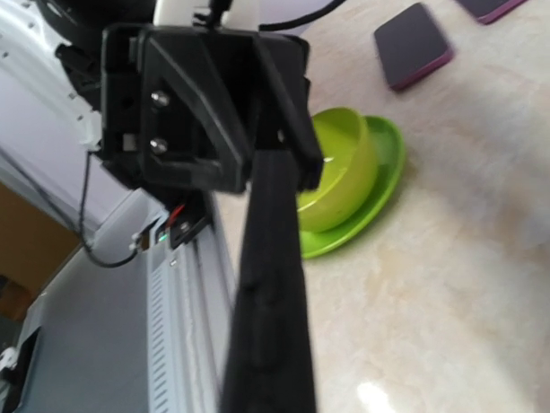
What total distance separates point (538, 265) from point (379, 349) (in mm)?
108

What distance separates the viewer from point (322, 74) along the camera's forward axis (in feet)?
1.88

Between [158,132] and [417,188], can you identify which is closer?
[158,132]

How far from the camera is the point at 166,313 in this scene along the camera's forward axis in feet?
1.57

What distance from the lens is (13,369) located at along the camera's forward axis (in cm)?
70.7

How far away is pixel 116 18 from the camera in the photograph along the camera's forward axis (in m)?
0.24

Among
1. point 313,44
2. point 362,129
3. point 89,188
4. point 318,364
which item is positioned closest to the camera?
point 318,364

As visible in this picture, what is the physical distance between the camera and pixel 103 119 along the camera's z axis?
0.20 meters

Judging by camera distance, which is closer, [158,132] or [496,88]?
[158,132]

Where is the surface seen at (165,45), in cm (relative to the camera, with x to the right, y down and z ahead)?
(-4.2, -6.1, 16.6)

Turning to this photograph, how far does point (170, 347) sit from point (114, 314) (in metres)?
0.18

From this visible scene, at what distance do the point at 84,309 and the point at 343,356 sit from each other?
0.50 metres

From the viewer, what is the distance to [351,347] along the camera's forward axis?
0.959 ft

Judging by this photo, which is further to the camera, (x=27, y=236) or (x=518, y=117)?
(x=27, y=236)

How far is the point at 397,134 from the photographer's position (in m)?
0.36

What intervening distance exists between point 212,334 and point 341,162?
19.3 cm

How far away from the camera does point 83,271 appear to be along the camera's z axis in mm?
774

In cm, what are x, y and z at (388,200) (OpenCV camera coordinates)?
(8.9, -0.5, 35.1)

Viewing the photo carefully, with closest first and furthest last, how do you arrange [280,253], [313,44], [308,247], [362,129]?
1. [280,253]
2. [362,129]
3. [308,247]
4. [313,44]

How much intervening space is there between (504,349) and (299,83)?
17.2 cm

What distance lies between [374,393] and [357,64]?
1.265 feet

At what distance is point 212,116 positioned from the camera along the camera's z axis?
0.489 feet

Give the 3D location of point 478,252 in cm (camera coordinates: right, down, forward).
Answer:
(12.5, 2.8, 26.7)
